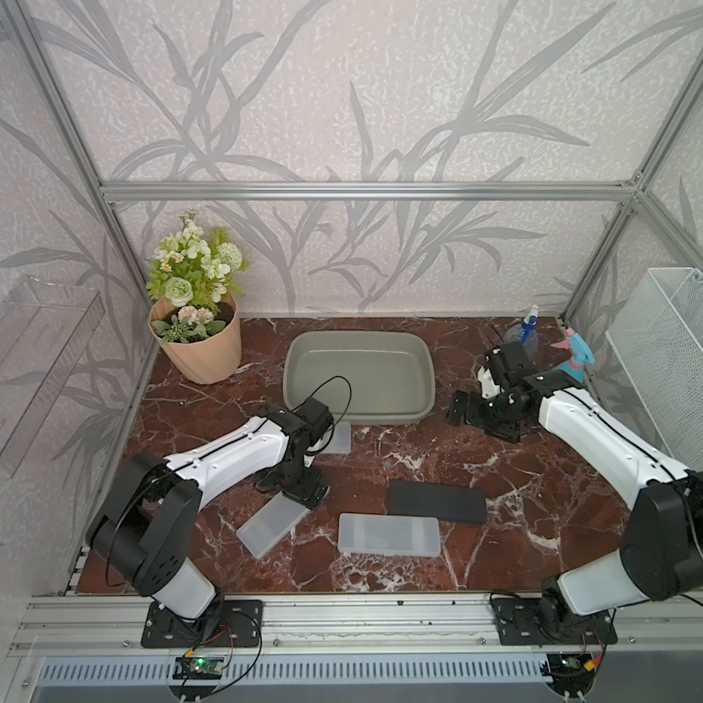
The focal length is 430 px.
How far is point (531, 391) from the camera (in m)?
0.619
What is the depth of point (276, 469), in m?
0.721
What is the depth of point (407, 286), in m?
1.210
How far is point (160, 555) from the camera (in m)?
0.441
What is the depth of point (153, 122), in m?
0.867
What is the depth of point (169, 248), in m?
0.897
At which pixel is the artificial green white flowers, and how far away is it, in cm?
(191, 273), 91.9 cm
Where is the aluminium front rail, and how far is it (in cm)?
(113, 626), 75.9 cm
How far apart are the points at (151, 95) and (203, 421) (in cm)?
68.5
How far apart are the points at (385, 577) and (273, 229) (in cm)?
81.0
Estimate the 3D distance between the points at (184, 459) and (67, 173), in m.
0.725
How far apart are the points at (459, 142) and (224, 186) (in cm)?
51.8
